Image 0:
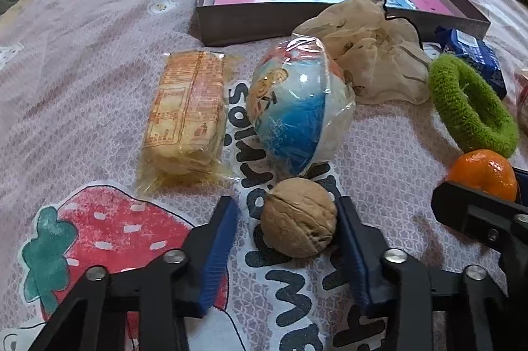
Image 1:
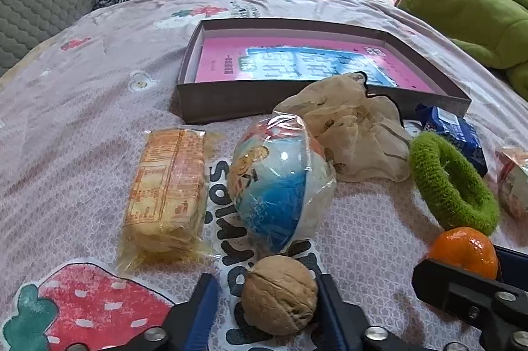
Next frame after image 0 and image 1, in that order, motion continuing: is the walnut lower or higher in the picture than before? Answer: lower
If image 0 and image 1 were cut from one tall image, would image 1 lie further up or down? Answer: up
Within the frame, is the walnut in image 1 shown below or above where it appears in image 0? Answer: below
